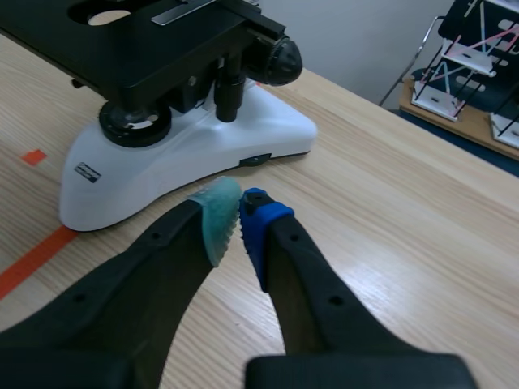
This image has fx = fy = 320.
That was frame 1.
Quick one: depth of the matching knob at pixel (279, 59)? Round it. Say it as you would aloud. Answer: twenty-nine centimetres
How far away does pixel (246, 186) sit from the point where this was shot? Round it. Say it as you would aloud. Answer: thirty-eight centimetres
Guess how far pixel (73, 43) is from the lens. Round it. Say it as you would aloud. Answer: eighteen centimetres
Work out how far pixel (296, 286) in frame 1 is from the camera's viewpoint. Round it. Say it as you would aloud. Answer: seven centimetres
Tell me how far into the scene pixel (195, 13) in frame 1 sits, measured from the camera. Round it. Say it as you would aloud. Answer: twenty-two centimetres
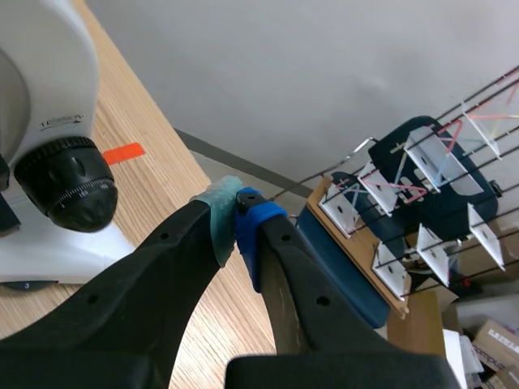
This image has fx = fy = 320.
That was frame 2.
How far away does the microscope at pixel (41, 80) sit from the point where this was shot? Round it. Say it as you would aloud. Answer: sixteen centimetres
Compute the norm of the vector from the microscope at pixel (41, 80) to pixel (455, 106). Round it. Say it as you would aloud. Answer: one hundred twenty-three centimetres
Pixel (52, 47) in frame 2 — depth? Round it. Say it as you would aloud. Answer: fifteen centimetres
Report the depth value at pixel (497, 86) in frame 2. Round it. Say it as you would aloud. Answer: one hundred five centimetres
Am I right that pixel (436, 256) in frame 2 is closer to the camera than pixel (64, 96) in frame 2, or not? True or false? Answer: false
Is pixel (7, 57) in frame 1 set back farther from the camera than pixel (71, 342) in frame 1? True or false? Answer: true
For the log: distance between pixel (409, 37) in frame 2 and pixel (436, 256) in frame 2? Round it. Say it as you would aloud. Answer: sixty-nine centimetres
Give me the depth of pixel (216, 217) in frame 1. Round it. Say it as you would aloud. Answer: eleven centimetres
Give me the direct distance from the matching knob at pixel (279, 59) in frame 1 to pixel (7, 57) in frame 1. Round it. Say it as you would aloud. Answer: thirty-nine centimetres
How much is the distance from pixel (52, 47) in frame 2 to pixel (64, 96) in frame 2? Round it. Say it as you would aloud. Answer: four centimetres
